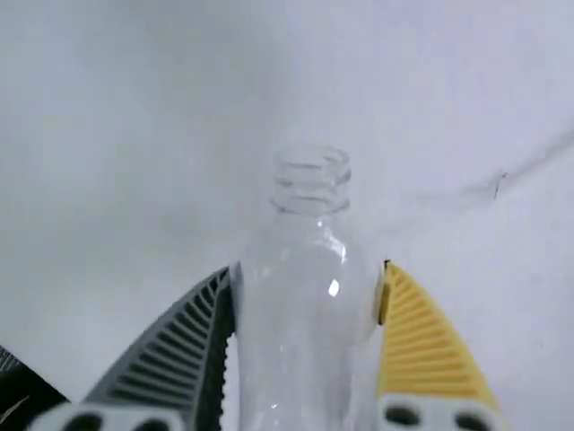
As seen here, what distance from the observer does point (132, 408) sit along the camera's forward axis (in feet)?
0.249

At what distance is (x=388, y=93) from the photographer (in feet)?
0.690

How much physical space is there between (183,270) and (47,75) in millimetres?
136

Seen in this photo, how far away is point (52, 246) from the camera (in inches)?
9.42

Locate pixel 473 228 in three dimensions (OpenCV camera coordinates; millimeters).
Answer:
(95, 6, 209)

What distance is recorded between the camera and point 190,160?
22.6 cm

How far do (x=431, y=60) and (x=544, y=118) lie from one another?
0.206ft

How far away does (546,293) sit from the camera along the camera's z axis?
0.678 feet

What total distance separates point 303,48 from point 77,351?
0.710 ft

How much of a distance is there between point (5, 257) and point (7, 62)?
0.115 m

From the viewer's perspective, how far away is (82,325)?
0.240m

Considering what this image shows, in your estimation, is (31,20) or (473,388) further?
(31,20)

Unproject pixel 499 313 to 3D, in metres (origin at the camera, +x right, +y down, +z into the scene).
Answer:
(0.109, 0.050, 0.210)

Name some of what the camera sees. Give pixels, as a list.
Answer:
- clear bottle (300, 304)

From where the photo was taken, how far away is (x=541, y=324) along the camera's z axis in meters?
0.208

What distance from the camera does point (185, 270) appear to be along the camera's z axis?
0.230m

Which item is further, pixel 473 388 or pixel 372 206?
pixel 372 206

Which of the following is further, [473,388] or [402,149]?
[402,149]
